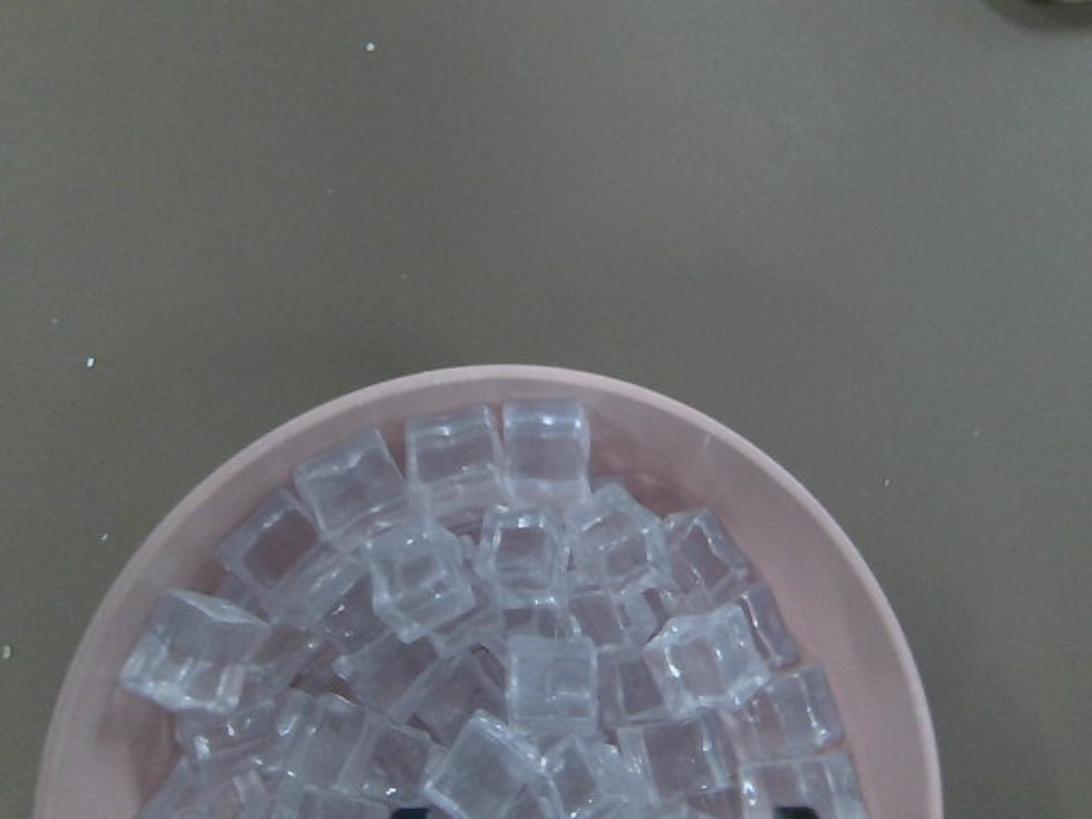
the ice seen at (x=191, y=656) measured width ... 2.6 cm
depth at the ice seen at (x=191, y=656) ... 18.5 cm
